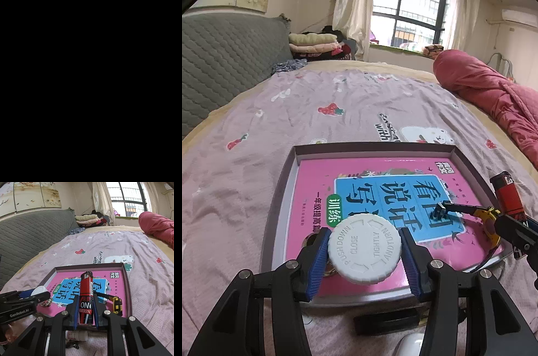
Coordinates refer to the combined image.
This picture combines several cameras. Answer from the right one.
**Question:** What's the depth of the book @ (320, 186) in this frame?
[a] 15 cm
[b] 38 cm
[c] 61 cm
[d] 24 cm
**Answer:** d

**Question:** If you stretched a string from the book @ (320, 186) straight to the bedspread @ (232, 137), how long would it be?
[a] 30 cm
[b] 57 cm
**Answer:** a

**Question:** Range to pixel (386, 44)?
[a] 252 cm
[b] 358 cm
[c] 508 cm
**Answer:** a

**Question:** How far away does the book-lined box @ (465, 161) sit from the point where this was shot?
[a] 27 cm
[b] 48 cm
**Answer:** a

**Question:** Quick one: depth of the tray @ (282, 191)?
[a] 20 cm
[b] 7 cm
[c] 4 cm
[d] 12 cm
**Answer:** a

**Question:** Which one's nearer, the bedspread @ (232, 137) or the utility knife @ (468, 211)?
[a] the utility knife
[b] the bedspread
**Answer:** a

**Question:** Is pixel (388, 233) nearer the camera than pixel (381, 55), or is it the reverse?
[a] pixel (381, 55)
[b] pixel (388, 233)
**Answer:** b

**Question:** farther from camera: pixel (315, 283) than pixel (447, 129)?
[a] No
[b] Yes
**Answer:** a

